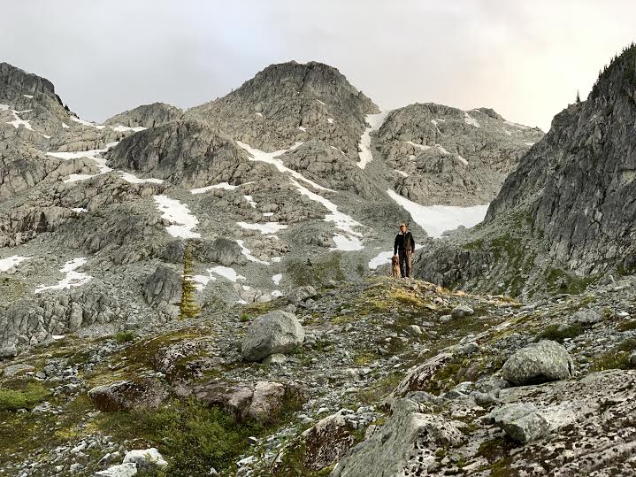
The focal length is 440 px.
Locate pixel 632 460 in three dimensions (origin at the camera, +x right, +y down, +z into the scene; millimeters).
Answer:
(4193, 2956, 5828)

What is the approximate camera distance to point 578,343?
41.2 ft

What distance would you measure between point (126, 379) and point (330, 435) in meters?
10.5

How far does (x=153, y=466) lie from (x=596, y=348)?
12.6 m

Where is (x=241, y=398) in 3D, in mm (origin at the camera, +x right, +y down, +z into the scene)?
(-2795, 5881, 16078)

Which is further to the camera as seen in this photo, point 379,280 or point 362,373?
point 379,280

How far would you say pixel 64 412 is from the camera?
51.6 feet

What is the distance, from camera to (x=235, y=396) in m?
16.2

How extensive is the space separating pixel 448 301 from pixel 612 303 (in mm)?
14784

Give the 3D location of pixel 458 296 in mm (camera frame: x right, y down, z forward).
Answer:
(10183, 4227, 31688)

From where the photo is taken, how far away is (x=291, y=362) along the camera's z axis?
19984 mm

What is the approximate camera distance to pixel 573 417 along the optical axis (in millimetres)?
7508

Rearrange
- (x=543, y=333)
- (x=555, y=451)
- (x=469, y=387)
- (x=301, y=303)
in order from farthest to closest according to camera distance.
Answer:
1. (x=301, y=303)
2. (x=543, y=333)
3. (x=469, y=387)
4. (x=555, y=451)

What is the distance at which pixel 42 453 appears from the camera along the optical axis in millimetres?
13148

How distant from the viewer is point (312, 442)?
38.5 feet

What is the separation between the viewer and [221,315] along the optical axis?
1142 inches

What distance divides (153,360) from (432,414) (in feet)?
50.3

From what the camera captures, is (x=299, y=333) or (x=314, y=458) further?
(x=299, y=333)

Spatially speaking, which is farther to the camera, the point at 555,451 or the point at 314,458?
the point at 314,458

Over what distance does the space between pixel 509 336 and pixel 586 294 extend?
7.39 meters

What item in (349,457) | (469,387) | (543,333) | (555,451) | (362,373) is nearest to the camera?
(555,451)

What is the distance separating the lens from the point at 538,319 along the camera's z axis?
56.5 ft

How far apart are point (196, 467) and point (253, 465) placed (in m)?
1.83
